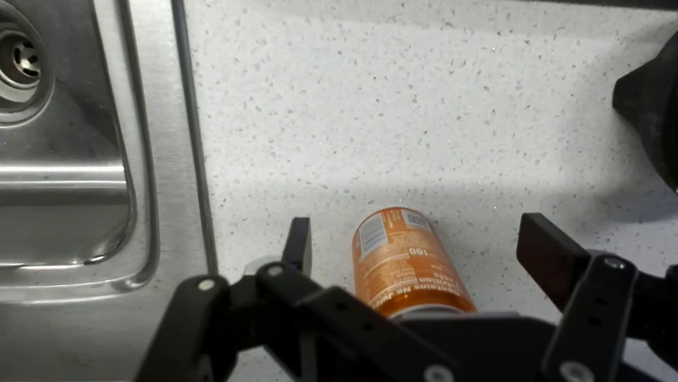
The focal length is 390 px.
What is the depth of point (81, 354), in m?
0.287
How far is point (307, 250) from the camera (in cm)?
13.7
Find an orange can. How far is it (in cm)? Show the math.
Position in the image: (405, 257)
Endpoints: (353, 265), (449, 258)
Apparent size = √((449 - 353)² + (265 - 258)²) = 96 px
Real size ≈ 5.2 cm
Distance = focal length × real size / apparent size = 390 × 5.2 / 96 = 21.1 cm
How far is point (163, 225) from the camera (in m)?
0.251
